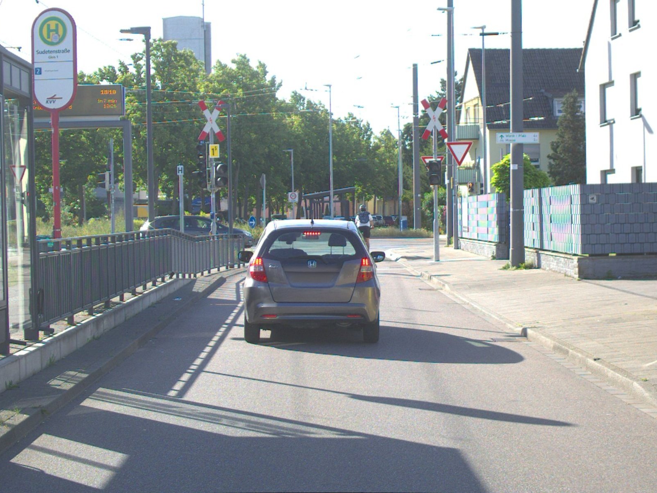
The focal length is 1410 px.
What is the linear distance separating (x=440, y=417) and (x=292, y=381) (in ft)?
8.72

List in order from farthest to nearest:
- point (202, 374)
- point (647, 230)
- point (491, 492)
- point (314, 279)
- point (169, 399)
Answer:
point (647, 230) > point (314, 279) > point (202, 374) > point (169, 399) > point (491, 492)

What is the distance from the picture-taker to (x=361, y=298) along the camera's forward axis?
16.4 meters

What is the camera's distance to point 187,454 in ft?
29.9

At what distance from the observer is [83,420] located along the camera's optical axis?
1065 cm

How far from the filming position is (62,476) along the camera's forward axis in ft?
27.2

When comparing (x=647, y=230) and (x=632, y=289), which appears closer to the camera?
(x=632, y=289)

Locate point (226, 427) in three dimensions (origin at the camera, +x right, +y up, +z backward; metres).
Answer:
(-0.75, -1.32, -10.30)

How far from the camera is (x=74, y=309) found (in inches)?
601

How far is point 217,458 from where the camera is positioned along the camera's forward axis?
29.6 ft

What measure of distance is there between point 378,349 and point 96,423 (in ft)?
21.7

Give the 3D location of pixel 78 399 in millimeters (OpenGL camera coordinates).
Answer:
(-2065, -1251, -11603)

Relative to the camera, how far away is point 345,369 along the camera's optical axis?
1443cm

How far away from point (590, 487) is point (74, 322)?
885 cm

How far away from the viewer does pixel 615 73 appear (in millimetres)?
48105

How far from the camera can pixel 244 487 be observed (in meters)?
8.11

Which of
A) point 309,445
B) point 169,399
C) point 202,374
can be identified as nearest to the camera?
point 309,445

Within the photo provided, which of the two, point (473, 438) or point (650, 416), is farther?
point (650, 416)

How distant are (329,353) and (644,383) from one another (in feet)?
14.6

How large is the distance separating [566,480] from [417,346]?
8630 millimetres

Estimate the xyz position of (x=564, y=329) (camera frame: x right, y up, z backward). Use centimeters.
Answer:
(304, -106, -1816)

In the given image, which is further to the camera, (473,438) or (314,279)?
(314,279)

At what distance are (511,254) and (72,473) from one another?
3298 centimetres
